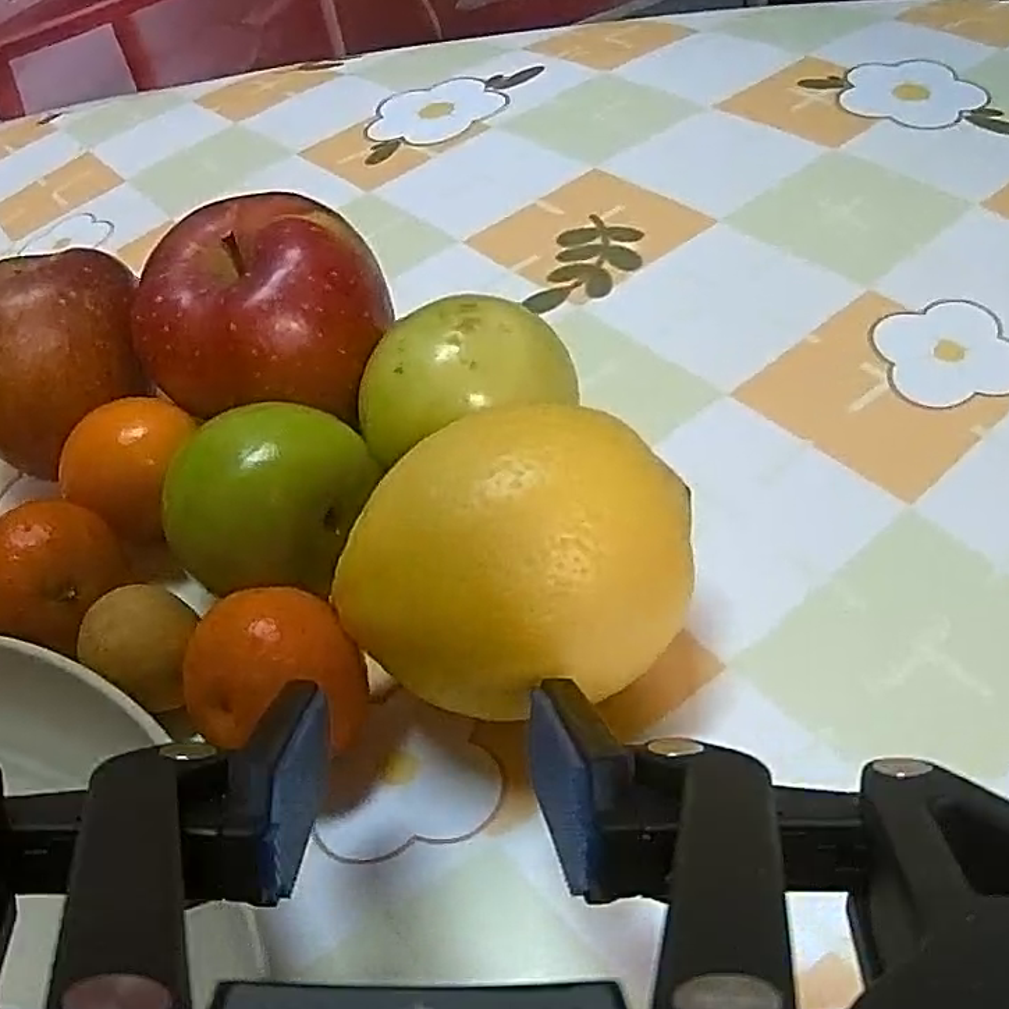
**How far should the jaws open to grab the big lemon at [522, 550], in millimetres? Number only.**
59

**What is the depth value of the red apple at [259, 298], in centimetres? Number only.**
23.5

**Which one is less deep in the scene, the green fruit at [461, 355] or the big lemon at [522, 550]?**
big lemon

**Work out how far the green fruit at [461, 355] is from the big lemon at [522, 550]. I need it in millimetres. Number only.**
66

